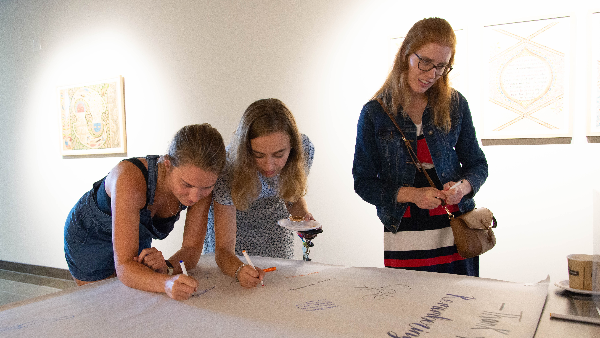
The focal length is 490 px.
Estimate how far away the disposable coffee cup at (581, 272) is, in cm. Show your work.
Endpoints: (579, 253), (579, 289)
Actual span ~ 9.6 cm
Apparent span = 289 - 253 = 36 px
Depth = focal length * actual span / apparent span = 490 * 9.6 / 36 = 130.7 cm
